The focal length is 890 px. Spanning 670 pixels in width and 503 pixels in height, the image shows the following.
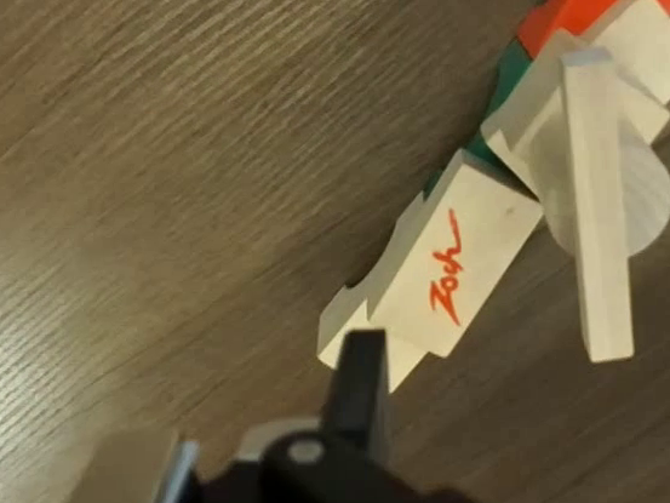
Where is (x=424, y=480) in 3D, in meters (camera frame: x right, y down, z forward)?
(0.037, 0.094, 0.362)

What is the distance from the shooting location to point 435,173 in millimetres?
302

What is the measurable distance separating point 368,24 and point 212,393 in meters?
0.150

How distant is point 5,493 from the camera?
14.56 inches

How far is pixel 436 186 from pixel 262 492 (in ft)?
0.565

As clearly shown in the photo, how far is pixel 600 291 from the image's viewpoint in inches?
7.91

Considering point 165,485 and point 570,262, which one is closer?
point 165,485

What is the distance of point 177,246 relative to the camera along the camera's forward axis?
31.8 centimetres

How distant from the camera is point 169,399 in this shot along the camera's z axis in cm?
34.6

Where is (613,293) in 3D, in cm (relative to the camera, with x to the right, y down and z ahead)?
(6.5, 1.0, 20.1)

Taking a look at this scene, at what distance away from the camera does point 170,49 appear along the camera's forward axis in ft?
0.946

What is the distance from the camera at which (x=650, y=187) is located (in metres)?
0.206

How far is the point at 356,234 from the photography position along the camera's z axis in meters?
0.315

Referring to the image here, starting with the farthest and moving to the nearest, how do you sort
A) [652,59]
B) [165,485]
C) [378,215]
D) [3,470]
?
[3,470] → [378,215] → [652,59] → [165,485]

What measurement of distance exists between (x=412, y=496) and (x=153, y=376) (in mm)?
256

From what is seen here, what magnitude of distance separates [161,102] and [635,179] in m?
0.158

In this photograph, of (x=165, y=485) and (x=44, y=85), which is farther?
(x=44, y=85)

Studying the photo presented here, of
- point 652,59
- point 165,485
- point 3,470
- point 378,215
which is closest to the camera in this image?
point 165,485

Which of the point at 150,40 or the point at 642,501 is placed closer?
the point at 150,40

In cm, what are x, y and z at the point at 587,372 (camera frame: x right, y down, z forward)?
(9.9, 4.8, 33.9)

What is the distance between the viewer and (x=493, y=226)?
266 mm

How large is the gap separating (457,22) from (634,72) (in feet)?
0.206

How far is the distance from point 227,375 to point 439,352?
9.3cm
